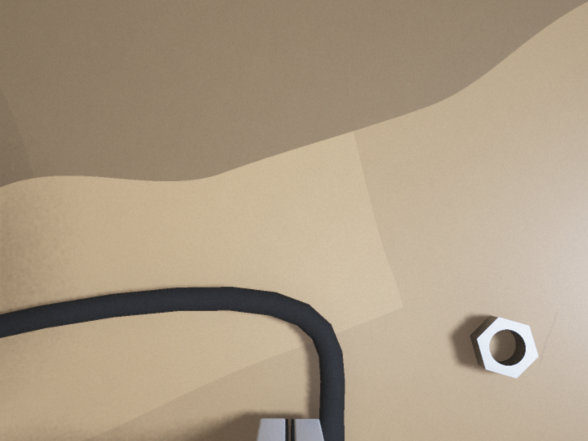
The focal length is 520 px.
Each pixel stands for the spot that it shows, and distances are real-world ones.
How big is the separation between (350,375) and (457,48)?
0.09 meters

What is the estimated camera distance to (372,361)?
133mm

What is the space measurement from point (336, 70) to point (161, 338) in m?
0.09

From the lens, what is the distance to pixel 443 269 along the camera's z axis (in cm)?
13.5

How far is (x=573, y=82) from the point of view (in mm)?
138

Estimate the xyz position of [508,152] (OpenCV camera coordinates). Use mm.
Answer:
(56, -18, 137)

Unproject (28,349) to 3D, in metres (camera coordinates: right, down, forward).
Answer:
(-0.071, 0.035, 0.139)

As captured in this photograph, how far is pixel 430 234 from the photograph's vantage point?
13.6cm

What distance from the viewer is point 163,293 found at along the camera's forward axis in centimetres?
13.3

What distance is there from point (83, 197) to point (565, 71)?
134 mm

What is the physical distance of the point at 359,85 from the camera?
0.14 m

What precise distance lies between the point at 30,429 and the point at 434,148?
0.428 feet

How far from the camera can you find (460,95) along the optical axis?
5.48 inches

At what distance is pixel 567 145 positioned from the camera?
136 millimetres
